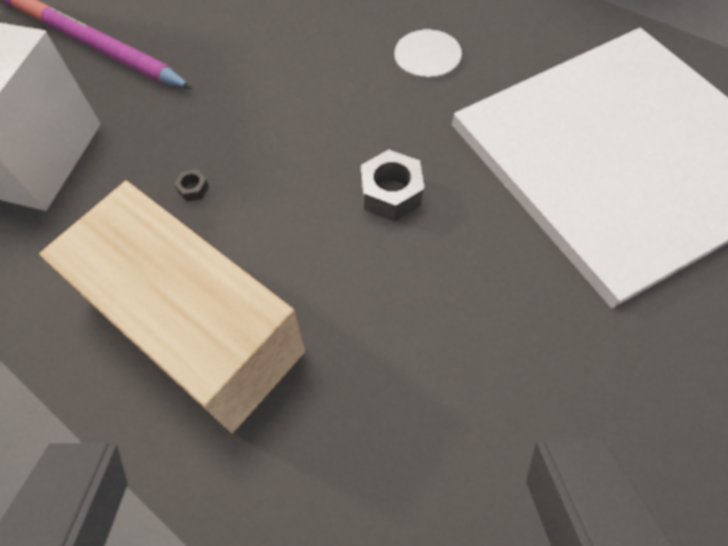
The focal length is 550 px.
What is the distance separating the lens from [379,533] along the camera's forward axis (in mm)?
140

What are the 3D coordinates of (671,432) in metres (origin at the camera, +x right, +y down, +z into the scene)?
(0.082, 0.043, 0.153)

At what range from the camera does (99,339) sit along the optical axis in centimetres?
16.4

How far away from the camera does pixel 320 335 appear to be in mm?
165

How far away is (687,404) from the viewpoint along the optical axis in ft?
0.514

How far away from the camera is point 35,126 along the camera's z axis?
0.173 m

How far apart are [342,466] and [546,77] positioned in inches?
6.14

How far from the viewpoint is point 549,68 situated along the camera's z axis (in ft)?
0.714

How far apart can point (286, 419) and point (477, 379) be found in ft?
0.183

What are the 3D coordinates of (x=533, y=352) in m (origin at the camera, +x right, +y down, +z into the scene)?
(0.049, 0.023, 0.163)

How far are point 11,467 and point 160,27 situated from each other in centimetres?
18.2

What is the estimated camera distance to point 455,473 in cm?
14.7

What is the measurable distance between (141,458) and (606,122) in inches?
7.30

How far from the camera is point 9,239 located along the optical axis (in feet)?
0.593
